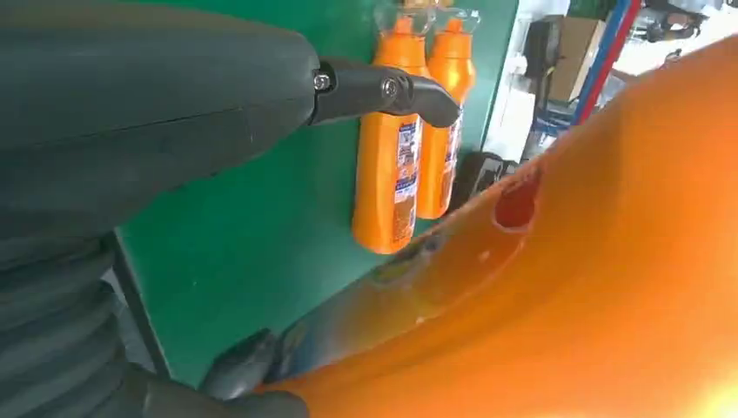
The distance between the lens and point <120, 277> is 264 mm.
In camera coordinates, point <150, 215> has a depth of 263 mm.
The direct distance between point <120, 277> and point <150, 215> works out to 49 mm.
